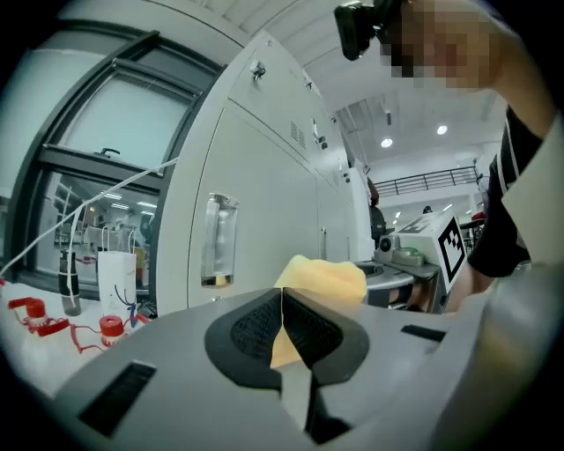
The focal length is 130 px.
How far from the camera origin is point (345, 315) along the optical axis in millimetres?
60

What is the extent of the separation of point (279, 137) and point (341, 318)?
31.3 cm

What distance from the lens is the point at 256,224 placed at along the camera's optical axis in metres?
0.195

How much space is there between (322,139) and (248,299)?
507 millimetres

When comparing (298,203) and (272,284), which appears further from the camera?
(298,203)

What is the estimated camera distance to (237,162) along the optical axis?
0.177 metres

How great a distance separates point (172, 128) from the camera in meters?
0.719

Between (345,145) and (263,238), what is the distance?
6017 mm

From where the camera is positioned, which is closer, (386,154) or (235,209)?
(235,209)

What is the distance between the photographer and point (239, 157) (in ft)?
0.588

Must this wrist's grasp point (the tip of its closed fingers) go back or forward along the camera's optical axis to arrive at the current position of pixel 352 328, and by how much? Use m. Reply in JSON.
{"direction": "back", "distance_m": 0.060}

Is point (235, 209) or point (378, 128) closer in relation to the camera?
point (235, 209)

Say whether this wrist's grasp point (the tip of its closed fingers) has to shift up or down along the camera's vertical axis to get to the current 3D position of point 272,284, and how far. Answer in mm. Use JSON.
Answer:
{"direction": "down", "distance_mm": 48}

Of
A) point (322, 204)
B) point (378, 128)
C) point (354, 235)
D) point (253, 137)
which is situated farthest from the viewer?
point (378, 128)

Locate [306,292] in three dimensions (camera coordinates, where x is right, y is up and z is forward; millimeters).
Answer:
(21, -57, 101)

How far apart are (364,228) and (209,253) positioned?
965 mm

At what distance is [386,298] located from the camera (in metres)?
0.089

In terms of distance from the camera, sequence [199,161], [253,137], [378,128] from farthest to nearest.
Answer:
[378,128], [253,137], [199,161]

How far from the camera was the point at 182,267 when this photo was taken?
11.3 centimetres

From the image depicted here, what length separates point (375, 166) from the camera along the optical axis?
5.263 metres

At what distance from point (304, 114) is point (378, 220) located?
160.2 centimetres

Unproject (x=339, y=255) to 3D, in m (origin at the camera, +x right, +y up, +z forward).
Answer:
(0.221, -0.120, 0.468)

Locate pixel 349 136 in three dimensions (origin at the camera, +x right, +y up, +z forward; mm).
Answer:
(2691, 3431, 4343)

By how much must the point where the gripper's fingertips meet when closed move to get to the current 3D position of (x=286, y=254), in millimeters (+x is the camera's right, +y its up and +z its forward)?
(3, -3, 129)

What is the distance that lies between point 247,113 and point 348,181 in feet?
1.918

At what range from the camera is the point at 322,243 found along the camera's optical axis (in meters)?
0.359

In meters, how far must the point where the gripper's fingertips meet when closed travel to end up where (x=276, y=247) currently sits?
0.112
